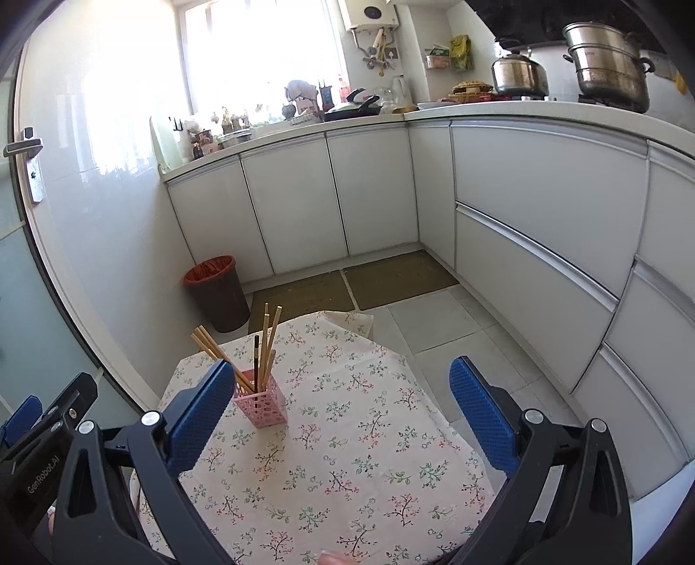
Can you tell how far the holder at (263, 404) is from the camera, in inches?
Approximately 17.0in.

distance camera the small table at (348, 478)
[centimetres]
Roughly 35.4cm from the viewpoint.

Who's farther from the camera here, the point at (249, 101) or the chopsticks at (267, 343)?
The point at (249, 101).

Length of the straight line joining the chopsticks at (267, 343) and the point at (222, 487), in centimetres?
roughly 29.6cm

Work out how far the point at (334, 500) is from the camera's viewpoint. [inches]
About 12.7in.

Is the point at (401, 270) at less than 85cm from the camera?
No

